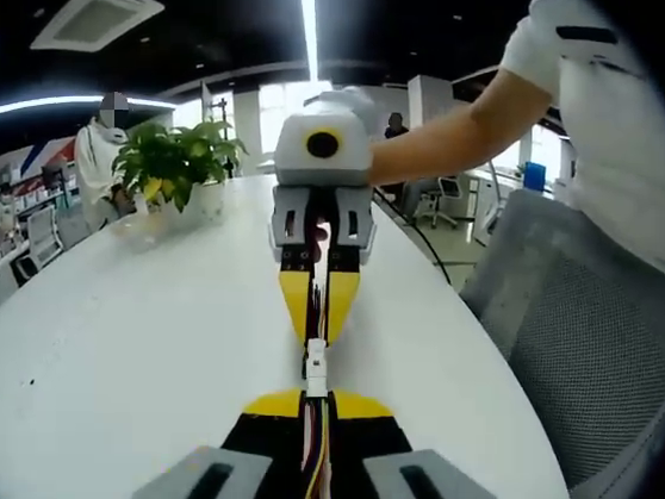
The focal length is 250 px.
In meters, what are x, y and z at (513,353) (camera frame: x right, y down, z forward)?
(0.215, 0.114, 0.221)

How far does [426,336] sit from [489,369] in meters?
0.081

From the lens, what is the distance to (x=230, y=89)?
4.360 metres

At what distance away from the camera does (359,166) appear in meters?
0.188

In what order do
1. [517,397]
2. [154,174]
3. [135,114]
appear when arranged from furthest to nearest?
[135,114] → [154,174] → [517,397]

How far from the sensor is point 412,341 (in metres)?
0.241

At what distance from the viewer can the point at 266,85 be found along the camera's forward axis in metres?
4.438

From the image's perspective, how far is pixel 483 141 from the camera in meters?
0.273

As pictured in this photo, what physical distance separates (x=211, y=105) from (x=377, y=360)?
2293mm

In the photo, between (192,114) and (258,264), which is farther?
(192,114)

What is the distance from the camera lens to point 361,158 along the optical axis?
0.609 ft

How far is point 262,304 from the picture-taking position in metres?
0.306

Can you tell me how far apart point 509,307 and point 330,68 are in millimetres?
5274

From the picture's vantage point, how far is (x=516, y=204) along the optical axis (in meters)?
0.265

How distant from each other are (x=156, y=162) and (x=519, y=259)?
0.730m

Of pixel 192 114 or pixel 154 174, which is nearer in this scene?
pixel 154 174

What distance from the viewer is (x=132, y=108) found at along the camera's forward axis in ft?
11.190

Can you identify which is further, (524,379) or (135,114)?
(135,114)

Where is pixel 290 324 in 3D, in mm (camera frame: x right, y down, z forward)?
(-47, 83, 270)

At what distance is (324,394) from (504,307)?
271 mm

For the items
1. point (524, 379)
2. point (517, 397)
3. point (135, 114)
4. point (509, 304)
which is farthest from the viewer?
point (135, 114)

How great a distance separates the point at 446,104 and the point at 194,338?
5354mm

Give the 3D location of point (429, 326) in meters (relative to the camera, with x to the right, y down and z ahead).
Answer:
(0.111, 0.085, 0.261)
